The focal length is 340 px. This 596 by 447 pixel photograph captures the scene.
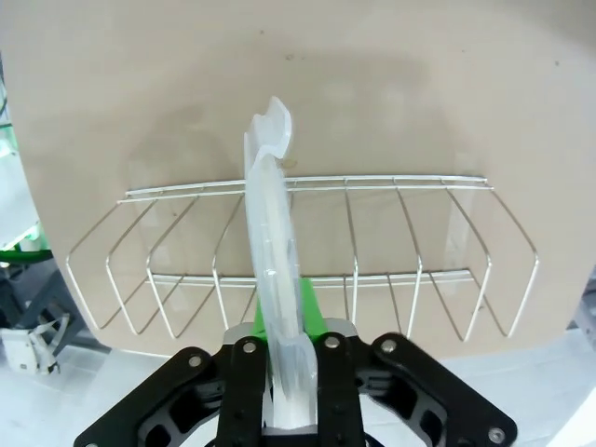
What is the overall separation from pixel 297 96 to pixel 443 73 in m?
0.106

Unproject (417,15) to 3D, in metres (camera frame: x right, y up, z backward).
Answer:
(0.080, 0.147, -0.191)

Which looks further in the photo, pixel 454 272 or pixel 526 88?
pixel 454 272

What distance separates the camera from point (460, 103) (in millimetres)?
215

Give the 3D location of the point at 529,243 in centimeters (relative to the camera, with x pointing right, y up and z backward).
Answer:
(20.1, -1.3, -25.2)

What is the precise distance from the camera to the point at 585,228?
0.790ft

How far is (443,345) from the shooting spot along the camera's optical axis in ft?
1.041

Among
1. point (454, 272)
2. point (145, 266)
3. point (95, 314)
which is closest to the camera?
point (454, 272)

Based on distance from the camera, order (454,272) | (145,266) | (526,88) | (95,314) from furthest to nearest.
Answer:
(95,314), (145,266), (454,272), (526,88)

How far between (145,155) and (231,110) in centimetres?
8.5

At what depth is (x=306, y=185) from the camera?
0.256m

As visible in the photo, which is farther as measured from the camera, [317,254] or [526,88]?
[317,254]

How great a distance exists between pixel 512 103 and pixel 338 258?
0.622 feet

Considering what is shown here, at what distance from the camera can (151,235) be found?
0.292 meters

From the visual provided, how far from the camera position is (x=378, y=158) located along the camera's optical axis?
24.1 cm

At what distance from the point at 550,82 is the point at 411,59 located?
118 mm

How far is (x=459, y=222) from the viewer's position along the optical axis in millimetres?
255

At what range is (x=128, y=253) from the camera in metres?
0.305

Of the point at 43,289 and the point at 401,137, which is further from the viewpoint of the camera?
the point at 43,289

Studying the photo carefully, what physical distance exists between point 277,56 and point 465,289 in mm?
252

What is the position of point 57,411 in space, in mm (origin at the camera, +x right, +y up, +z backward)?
(-1354, -1007, -1321)

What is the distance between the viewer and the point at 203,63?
22.1cm

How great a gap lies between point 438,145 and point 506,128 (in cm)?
5.8
